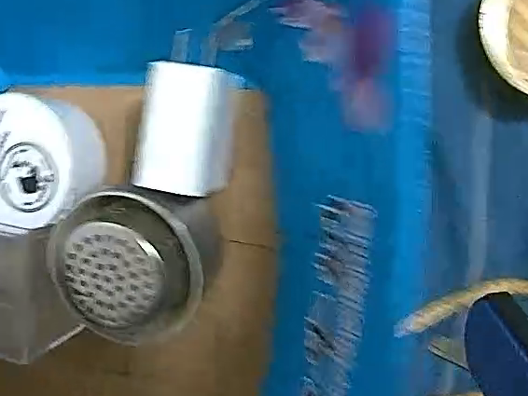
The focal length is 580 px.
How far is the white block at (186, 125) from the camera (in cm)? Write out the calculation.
Physical size ~ 5.4 cm
Edges: (177, 196), (194, 64)
Size in the image = sqrt((194 - 177)**2 + (196 - 64)**2) = 133 px
Distance = focal length * physical size / size in the image = 580 * 5.4 / 133 = 23.5 cm
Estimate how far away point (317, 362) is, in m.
0.209
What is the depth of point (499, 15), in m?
0.231
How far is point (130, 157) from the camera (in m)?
0.291
